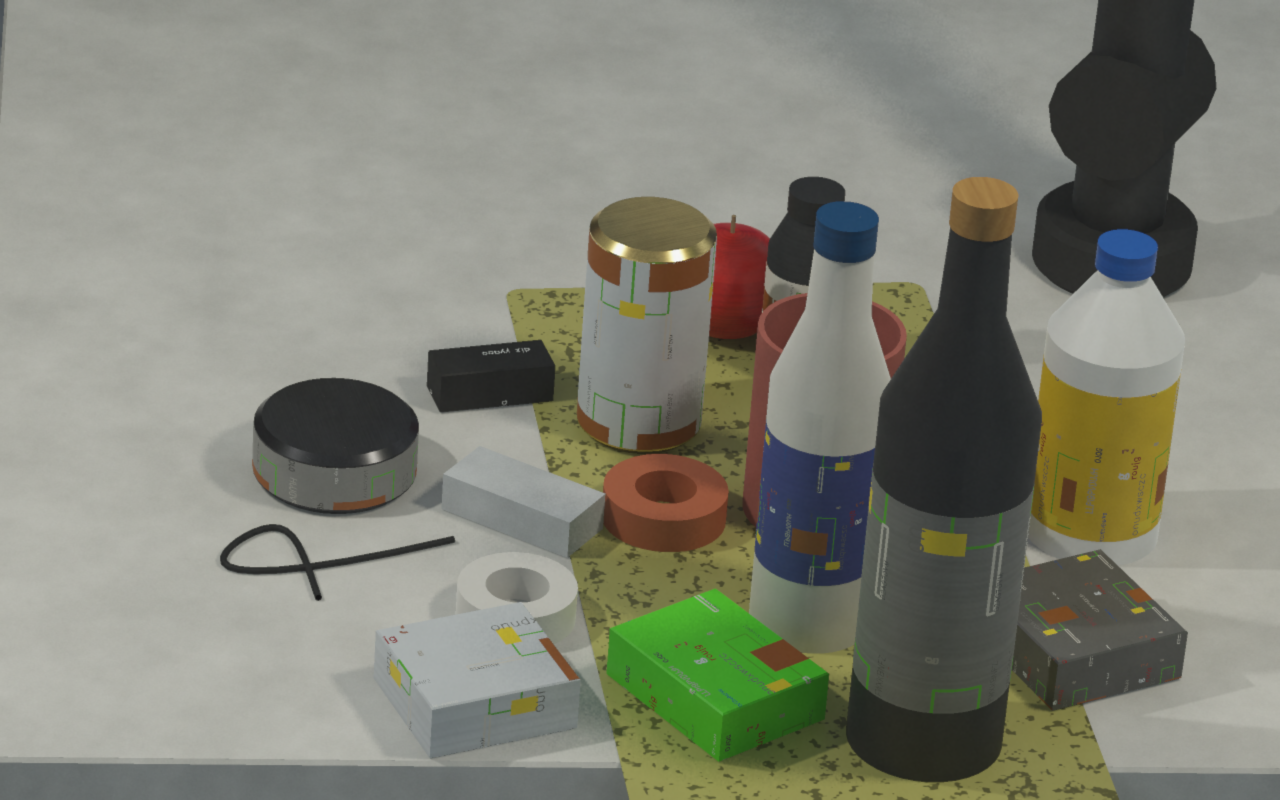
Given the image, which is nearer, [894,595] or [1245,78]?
[894,595]

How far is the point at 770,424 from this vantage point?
2.518m

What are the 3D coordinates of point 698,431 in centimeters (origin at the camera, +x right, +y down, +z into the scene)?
(3.1, 1.7, 272.8)

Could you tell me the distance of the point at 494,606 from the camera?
2.547 meters

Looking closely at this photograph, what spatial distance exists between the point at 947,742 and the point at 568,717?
0.599 feet

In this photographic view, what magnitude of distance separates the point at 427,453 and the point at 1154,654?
407 millimetres

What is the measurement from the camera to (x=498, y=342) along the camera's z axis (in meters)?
2.803

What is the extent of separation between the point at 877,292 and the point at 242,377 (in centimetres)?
36.7

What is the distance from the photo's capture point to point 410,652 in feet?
8.165

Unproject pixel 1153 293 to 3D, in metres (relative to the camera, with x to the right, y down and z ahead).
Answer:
(0.258, -0.053, 2.598)

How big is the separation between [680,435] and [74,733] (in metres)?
0.406

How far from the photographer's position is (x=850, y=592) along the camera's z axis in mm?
2550

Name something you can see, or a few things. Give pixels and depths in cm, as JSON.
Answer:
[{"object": "box", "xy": [1091, 632], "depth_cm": 254.2}]

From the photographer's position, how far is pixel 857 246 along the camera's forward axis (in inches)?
96.89

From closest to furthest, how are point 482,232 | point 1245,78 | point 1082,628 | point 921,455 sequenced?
point 921,455, point 1082,628, point 482,232, point 1245,78

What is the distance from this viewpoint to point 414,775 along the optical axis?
8.089 feet

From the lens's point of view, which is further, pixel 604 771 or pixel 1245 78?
pixel 1245 78

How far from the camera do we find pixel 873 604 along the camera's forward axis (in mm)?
2444
